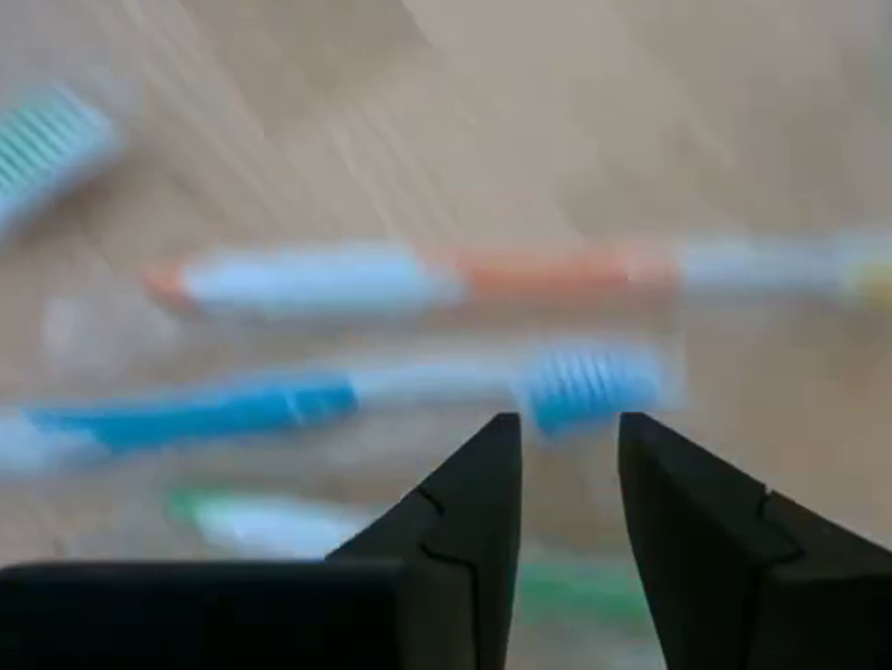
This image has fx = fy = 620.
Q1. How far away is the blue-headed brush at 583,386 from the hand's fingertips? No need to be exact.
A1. 3 cm

